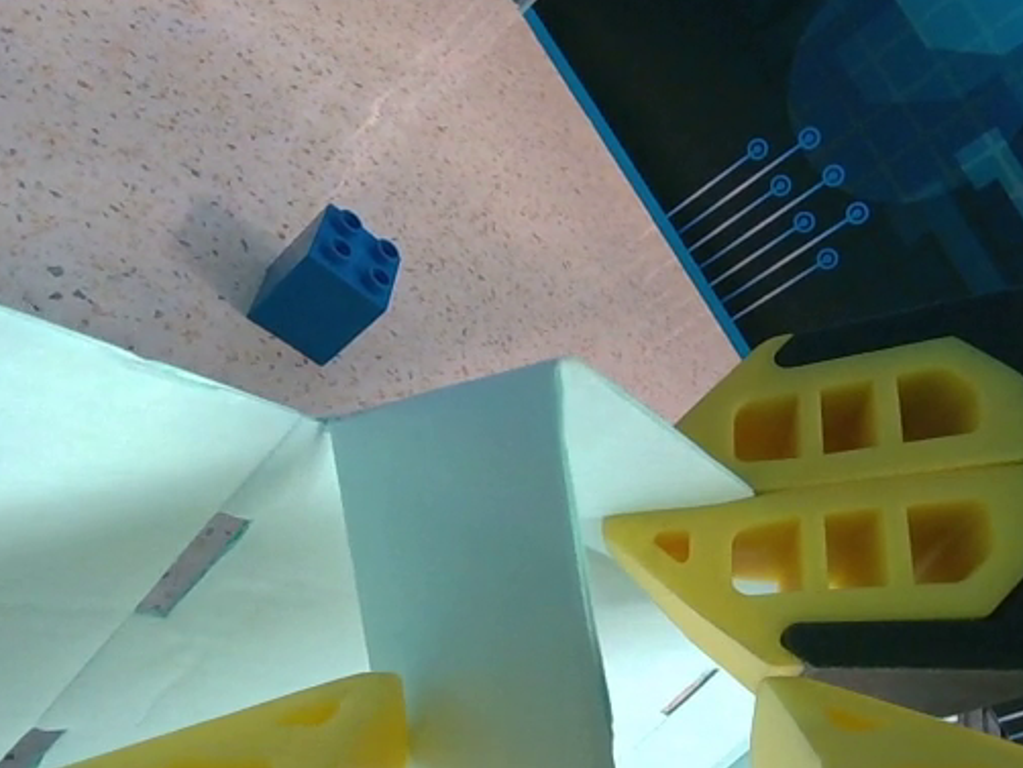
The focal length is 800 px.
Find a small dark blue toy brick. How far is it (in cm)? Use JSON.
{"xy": [327, 288], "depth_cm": 26.2}
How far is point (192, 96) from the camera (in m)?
0.30
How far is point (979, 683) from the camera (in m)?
0.10
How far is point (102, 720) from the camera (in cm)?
11.2
